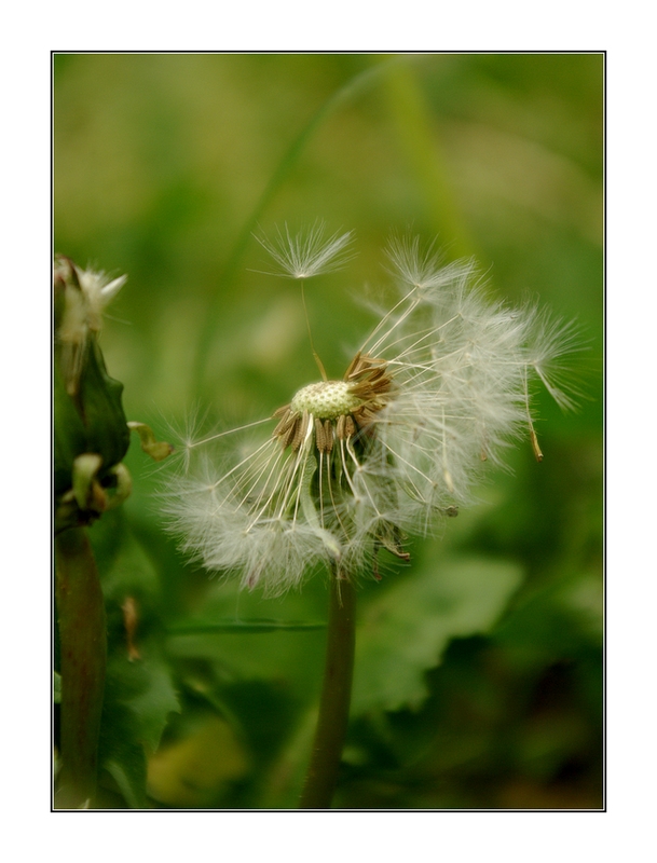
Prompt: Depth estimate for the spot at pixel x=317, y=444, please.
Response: approximately 4.6 inches

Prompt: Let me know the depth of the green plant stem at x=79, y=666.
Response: approximately 5.1 inches

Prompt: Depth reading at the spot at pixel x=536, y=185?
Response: approximately 5.9 inches

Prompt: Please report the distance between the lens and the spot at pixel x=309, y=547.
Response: approximately 4.7 inches

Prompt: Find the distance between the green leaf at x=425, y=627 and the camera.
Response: approximately 5.7 inches

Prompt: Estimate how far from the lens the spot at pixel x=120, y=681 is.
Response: approximately 5.3 inches

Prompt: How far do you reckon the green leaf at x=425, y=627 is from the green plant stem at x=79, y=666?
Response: approximately 1.6 inches

